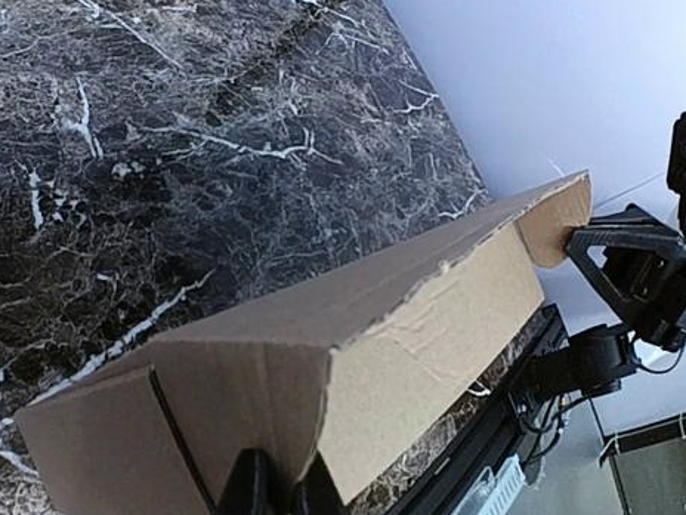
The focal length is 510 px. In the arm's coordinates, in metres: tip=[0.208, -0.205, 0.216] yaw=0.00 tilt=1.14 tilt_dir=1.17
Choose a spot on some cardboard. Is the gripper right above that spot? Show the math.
Cardboard: at (130, 468)
Going straight down, the gripper lands at: (221, 472)
Error right in the image ≈ -0.007 m
Error up in the image ≈ 0.001 m
Image right, in the arm's axes = (cos(yaw), sin(yaw)) = (cos(0.00), sin(0.00)) = (1.000, 0.000)
Image up, in the arm's axes = (-sin(yaw), cos(yaw)) = (0.000, 1.000)
Move = error right × image right + error up × image up = -0.007 × (1.000, 0.000) + 0.001 × (0.000, 1.000) = (-0.007, 0.001) m
Goal = tip + move = (0.208, -0.205) + (-0.007, 0.001) = (0.201, -0.204) m
Distance to move = √((-0.007)² + 0.001²) = 0.007 m
Lined up (within 0.02 m)? 0.007 < 0.02, so yes
